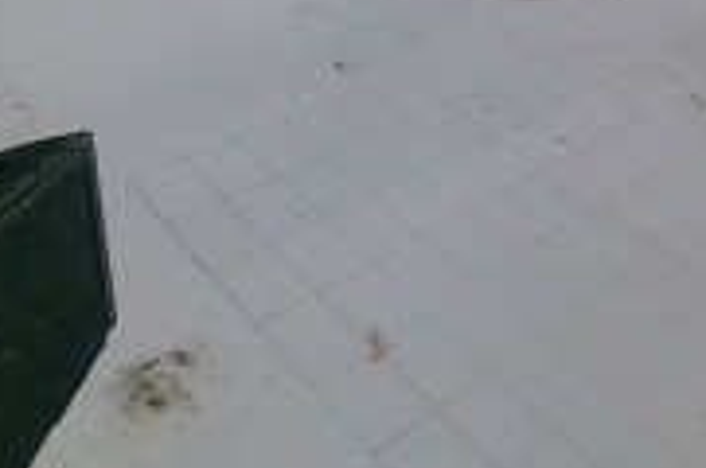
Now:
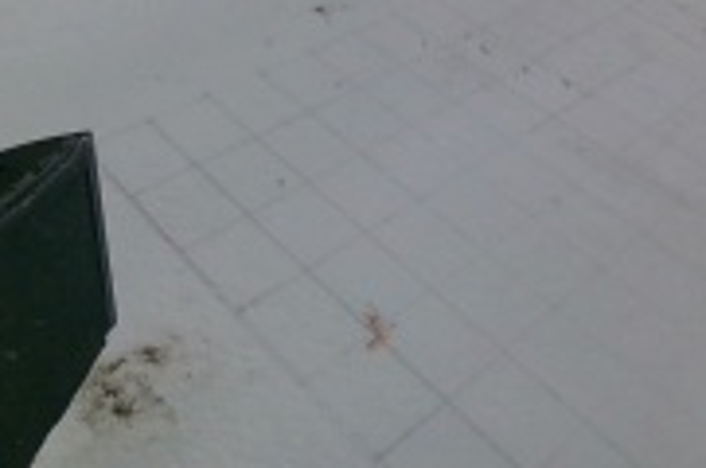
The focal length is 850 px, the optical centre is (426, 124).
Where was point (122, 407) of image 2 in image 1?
[156, 400]
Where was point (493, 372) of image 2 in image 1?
[478, 386]
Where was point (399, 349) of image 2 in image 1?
[397, 363]
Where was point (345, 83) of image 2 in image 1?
[359, 132]
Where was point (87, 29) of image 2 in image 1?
[132, 75]
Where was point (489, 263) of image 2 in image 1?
[480, 293]
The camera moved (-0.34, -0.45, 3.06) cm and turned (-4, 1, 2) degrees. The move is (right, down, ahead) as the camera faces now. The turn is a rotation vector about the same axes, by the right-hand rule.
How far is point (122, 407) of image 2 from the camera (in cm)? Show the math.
Match in image 1: (156, 400)
Lens distortion: small
Without the rotation = (156, 400) rotated by (4, -1, -2) degrees = (154, 346)
Disparity in y = 346 - 407 = -61 px
Pixels from centre = 346 - 124 = 222 px
Depth = (focal length · move down - pixels from centre · move ahead) / disparity = (850 · (-0.45) - 222 · 3.06) / (-61) = (-382.5 - 679.32) / (-61) = -1061.82 / (-61) = 17.4 cm
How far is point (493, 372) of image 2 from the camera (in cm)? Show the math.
Match in image 1: (478, 386)
Lens distortion: small
Without the rotation = (478, 386) rotated by (4, -1, -2) degrees = (470, 320)
Disparity in y = 320 - 372 = -52 px
Pixels from centre = 320 - 124 = 196 px
Depth = (focal length · move down - pixels from centre · move ahead) / disparity = (850 · (-0.45) - 196 · 3.06) / (-52) = (-382.5 - 599.76) / (-52) = -982.26 / (-52) = 18.9 cm
